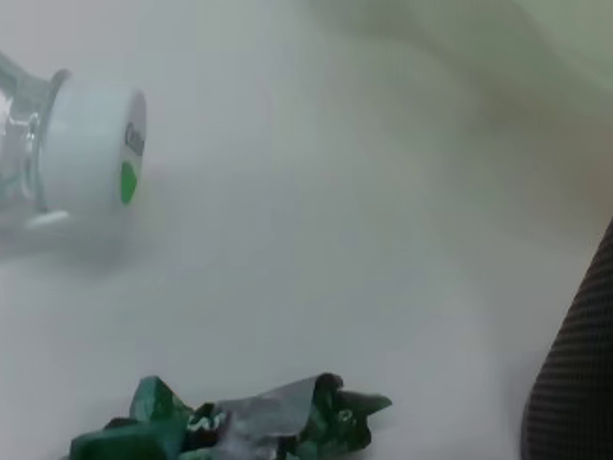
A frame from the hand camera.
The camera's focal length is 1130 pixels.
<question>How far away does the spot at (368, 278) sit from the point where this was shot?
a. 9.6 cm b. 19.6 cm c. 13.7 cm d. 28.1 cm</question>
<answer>d</answer>
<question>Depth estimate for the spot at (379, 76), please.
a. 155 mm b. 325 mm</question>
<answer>b</answer>
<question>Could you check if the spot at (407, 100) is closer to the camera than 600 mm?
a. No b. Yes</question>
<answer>b</answer>
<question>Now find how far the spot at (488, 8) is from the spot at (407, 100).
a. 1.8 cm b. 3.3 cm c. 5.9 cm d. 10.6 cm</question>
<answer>b</answer>
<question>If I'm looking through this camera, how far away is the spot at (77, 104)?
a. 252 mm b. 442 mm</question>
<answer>a</answer>
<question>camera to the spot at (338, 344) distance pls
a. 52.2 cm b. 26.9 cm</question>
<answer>b</answer>
